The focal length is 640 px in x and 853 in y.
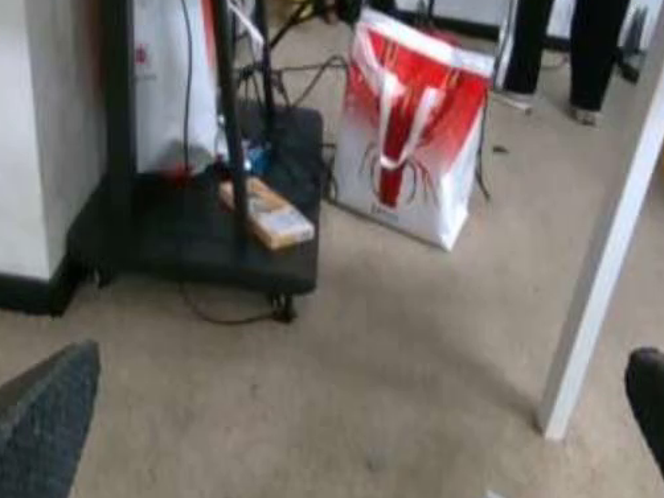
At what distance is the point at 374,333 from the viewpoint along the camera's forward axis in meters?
1.113

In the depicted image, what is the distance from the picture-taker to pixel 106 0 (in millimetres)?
968

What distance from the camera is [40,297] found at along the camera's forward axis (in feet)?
3.249

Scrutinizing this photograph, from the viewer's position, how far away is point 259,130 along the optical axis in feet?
4.797

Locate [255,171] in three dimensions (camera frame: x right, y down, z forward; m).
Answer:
(-0.154, -0.114, 1.303)

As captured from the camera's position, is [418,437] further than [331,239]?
No

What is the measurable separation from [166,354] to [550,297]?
0.772 metres

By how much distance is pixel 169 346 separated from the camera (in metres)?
0.998

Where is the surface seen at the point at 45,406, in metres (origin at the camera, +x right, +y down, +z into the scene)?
(-0.040, 0.016, 0.086)

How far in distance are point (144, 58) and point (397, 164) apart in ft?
1.730

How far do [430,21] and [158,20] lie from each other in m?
2.021

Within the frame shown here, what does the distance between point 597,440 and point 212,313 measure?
635 mm

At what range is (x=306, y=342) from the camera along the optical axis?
3.482 feet

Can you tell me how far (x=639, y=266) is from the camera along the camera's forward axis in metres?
1.469

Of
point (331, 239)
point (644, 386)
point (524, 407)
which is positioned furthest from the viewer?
point (331, 239)

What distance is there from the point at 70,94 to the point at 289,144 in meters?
0.526

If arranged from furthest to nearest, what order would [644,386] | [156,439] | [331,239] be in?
1. [331,239]
2. [156,439]
3. [644,386]

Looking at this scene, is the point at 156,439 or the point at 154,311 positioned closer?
the point at 156,439

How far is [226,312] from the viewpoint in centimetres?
108.9

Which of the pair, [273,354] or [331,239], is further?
[331,239]

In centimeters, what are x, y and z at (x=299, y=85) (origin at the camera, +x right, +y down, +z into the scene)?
(-10.4, -37.7, 204.7)

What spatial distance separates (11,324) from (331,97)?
1185 mm

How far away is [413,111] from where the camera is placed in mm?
1305
